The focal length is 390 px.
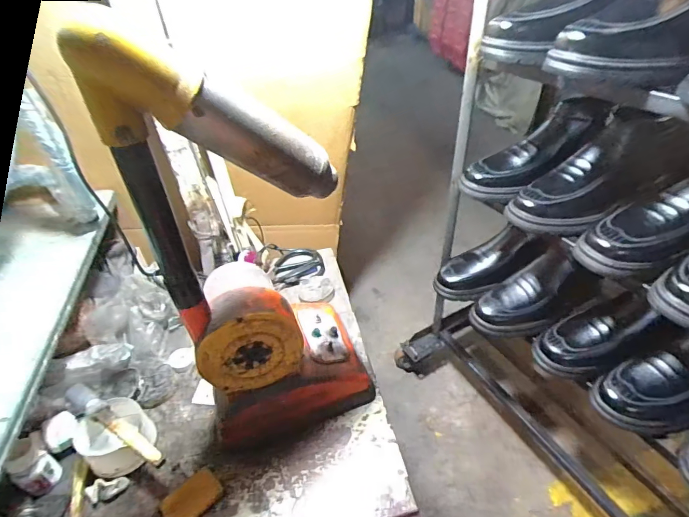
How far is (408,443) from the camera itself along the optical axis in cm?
94.4

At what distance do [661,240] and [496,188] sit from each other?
0.238 metres

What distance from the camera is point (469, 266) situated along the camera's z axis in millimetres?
789

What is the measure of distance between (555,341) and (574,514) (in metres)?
0.432

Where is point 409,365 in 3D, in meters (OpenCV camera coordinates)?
(0.175, 0.290, 1.068)

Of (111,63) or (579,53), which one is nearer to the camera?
(111,63)

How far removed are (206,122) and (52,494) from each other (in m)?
0.567

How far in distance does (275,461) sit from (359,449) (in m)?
0.120

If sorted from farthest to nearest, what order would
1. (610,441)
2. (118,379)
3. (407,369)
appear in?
(407,369) > (610,441) > (118,379)

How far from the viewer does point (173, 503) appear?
52.1 cm

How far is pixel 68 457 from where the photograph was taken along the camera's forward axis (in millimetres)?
598

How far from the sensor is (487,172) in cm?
66.8

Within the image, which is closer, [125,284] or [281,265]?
[125,284]

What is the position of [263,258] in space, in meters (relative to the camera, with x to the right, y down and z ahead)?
(-0.173, 0.001, 0.848)

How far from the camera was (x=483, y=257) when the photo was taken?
2.590 feet

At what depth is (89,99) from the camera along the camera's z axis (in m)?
0.305

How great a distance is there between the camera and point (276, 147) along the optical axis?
1.278 ft

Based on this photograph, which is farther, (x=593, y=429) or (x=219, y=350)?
(x=593, y=429)

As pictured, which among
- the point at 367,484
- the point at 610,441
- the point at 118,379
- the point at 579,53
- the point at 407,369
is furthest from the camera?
the point at 407,369

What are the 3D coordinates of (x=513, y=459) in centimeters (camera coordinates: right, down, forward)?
(38.3, 45.5, 89.4)

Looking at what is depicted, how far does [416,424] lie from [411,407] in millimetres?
44

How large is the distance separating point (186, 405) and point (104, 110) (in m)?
0.494

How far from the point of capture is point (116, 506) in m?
0.514
